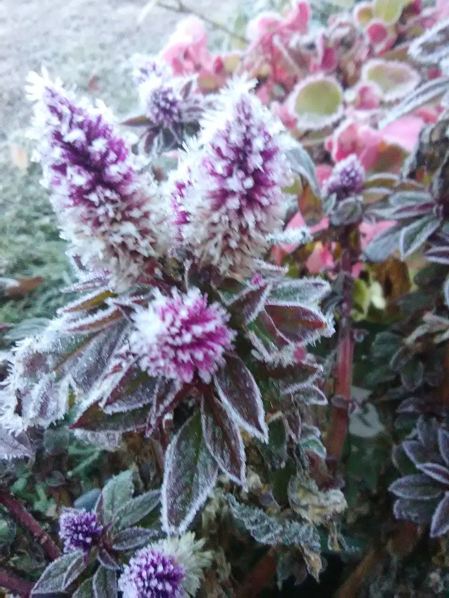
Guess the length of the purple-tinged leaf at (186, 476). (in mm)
38 millimetres

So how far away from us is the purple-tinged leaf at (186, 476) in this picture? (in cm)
23 centimetres

